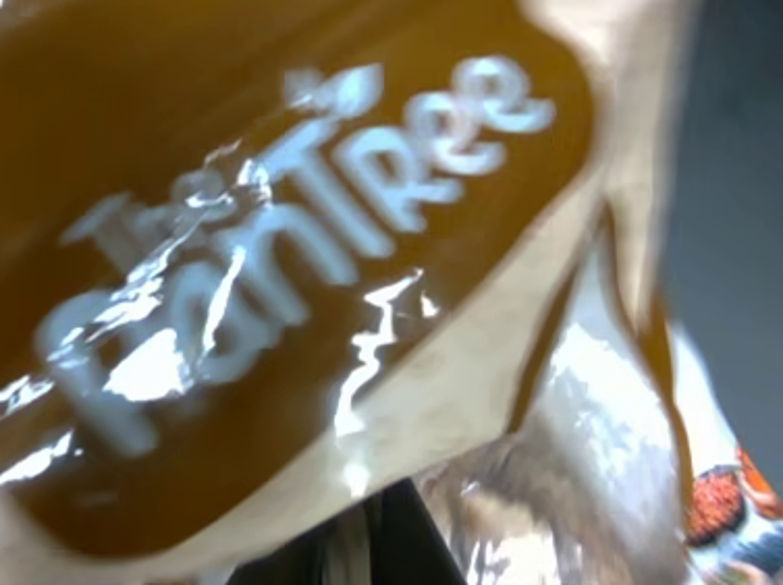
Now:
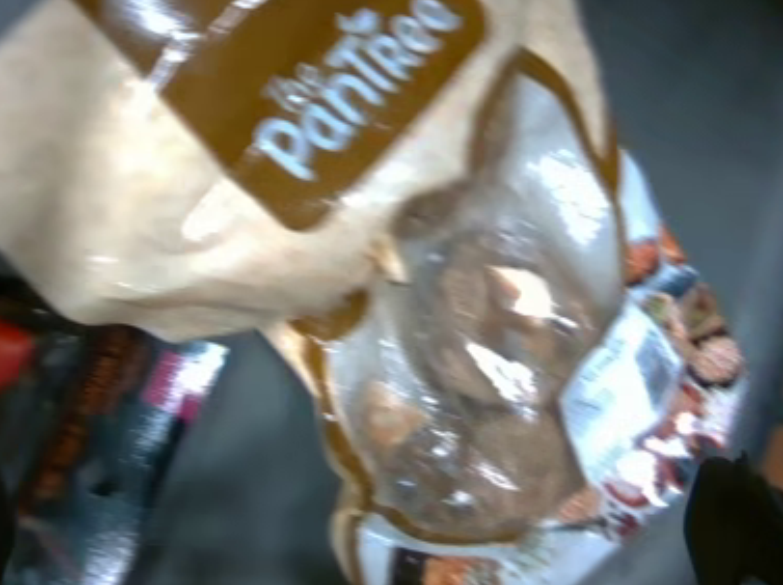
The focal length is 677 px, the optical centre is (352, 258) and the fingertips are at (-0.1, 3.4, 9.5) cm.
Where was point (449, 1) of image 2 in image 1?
[535, 72]
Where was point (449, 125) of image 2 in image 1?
[496, 339]
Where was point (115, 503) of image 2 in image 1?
out of view
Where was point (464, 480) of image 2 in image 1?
out of view
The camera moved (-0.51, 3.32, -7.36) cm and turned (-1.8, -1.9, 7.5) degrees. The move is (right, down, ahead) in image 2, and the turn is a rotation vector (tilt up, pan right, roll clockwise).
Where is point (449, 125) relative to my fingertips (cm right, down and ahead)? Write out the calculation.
In image 1: (496, 339)
Lens distortion: small
Without the rotation = (496, 339) rotated by (1.8, 1.9, -7.5) degrees = (527, 297)
Shift in y = 297 - 125 = 172 px
Pixels from centre = 297 - 258 = 39 px
Depth = (focal length · move down - pixels from centre · move ahead) / shift = (677 · 3.32 - 39 · (-7.36)) / 172 = (2247.64 - (-287.04)) / 172 = 2534.68 / 172 = 14.7 cm
Right of the camera = (x - centre x) · depth / focal length = (449 - 352) · 14.7 / 677 = 2.1 cm
Down from the camera = (y - centre y) · depth / focal length = (125 - 258) · 14.7 / 677 = -2.9 cm
Offset = (right, down, depth) - fingertips = (2.1, -2.9, 14.7) - (-0.1, 3.4, 9.5) = (2.2, -6.3, 5.2) cm
Between the fingers? no
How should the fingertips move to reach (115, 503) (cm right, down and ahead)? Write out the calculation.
In image 1: out of view, so can't triangulate
Depth ≈ 16.9 cm
Right of the camera = (x - centre x) · depth / focal length = (115 - 352) · 16.9 / 677 = -5.9 cm
Down from the camera = (y - centre y) · depth / focal length = (503 - 258) · 16.9 / 677 = 6.1 cm
Offset = (right, down, depth) - fingertips = (-5.9, 6.1, 16.9) - (-0.1, 3.4, 9.5) = (-5.8, 2.7, 7.4) cm
Between the fingers? no
